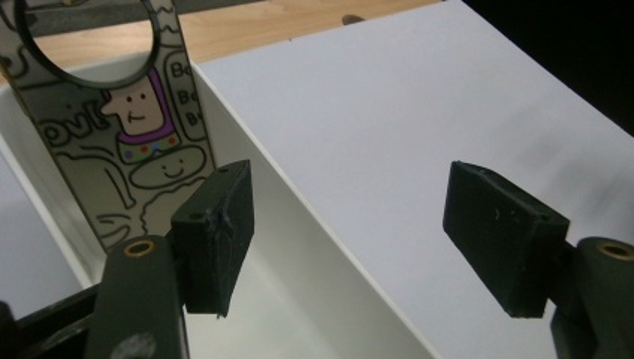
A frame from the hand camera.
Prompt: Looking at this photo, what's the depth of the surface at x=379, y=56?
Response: The depth is 16.6 in.

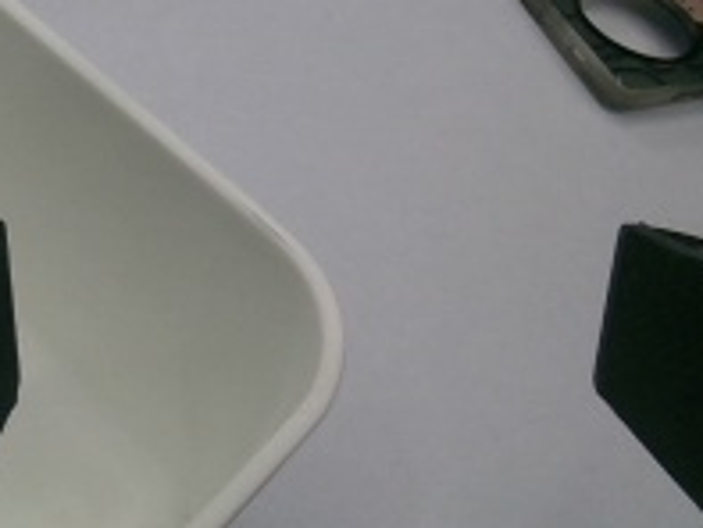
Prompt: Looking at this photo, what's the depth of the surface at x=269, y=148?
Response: The depth is 10.1 in.

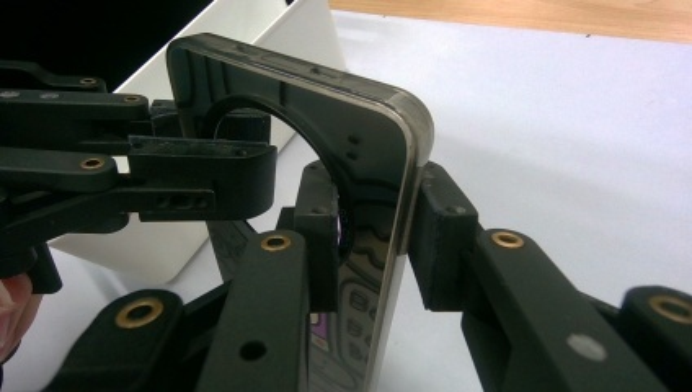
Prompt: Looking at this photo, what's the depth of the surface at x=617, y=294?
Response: The depth is 7.2 in.

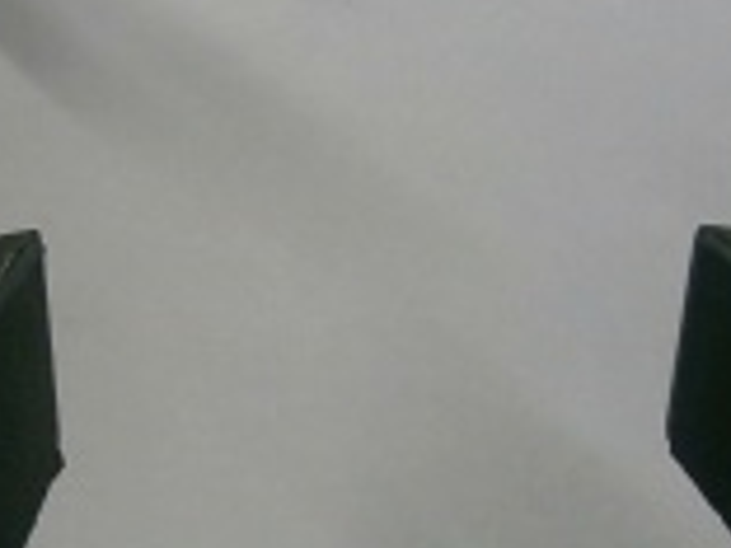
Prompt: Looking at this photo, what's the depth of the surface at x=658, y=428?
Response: The depth is 6.9 in.

